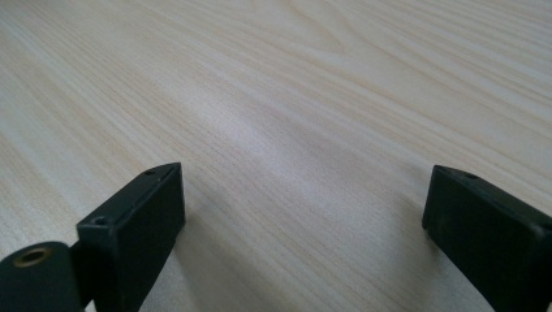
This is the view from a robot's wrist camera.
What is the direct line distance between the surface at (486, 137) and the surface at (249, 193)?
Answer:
100 mm
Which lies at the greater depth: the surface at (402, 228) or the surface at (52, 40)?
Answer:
The farther one is the surface at (52, 40).
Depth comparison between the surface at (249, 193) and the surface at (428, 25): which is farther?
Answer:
The surface at (428, 25) is further.
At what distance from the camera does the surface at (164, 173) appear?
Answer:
73 mm.
